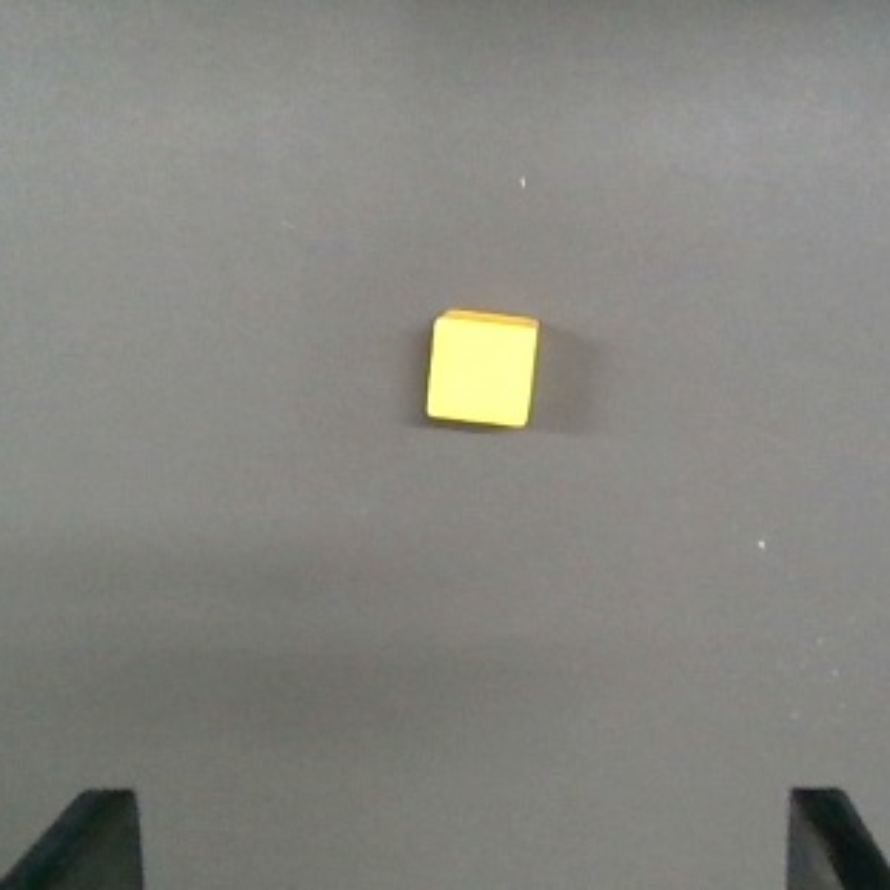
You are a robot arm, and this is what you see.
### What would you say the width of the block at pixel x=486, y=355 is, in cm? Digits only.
4.9

